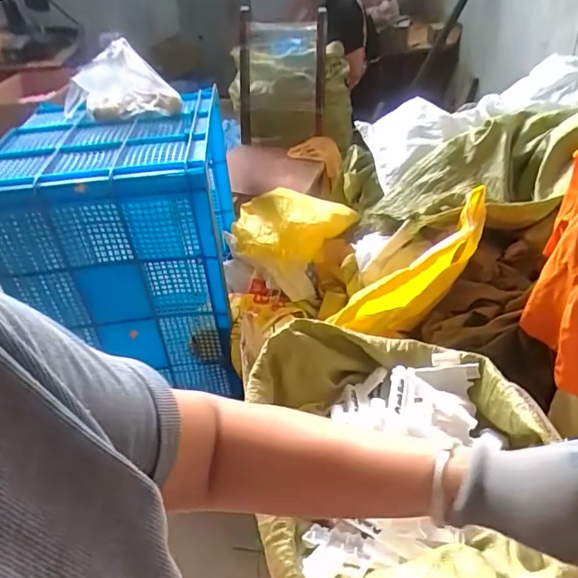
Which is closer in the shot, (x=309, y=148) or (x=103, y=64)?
(x=103, y=64)

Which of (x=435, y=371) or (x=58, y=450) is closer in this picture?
(x=58, y=450)

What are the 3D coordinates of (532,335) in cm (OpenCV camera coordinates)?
(50.5, 9.7, 102.1)

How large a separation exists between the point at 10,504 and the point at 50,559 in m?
0.03

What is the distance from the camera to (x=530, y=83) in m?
1.58

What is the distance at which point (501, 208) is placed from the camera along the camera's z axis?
1131mm

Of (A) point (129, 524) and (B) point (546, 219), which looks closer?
(A) point (129, 524)

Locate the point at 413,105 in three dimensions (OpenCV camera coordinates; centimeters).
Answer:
(35.4, -52.0, 140.0)

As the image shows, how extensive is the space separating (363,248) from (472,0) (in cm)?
179.1

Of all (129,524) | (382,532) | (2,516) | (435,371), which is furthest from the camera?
(435,371)

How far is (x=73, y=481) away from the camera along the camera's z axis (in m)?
0.22

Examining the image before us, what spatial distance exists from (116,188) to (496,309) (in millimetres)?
838

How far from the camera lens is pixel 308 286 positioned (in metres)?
1.33

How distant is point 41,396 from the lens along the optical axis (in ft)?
0.72

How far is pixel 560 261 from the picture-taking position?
88.4cm

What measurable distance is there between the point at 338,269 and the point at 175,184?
0.52 meters

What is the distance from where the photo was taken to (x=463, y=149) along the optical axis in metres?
1.29

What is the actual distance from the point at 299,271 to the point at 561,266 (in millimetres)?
637

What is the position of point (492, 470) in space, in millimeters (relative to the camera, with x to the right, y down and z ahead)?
(127, 113, 308)

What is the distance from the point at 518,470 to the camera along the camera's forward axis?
1.000 ft

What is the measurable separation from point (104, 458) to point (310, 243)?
1.11 meters

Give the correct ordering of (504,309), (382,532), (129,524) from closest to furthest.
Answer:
(129,524) → (382,532) → (504,309)

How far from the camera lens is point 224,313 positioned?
1188 millimetres
